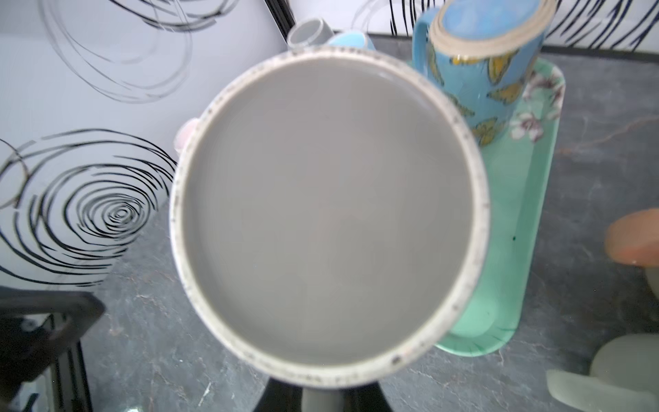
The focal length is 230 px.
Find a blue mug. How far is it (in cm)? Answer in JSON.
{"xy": [477, 40], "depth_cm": 17.4}
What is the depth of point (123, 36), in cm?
38.3
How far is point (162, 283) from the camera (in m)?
0.379
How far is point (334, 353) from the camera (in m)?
0.062
